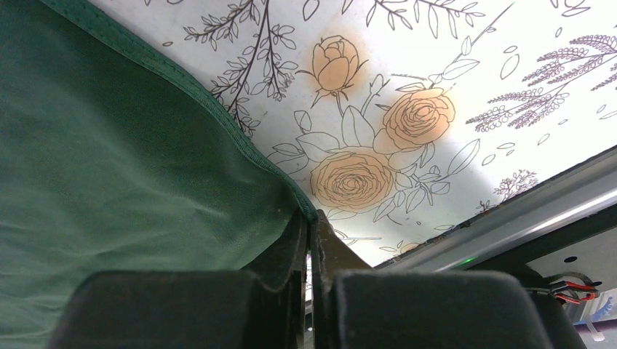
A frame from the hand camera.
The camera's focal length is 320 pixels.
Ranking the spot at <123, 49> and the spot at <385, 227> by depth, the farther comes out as the spot at <385, 227>.
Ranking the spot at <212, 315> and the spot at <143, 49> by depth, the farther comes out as the spot at <143, 49>.
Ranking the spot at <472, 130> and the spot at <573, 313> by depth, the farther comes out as the spot at <573, 313>.
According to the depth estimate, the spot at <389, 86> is 11 cm from the camera.
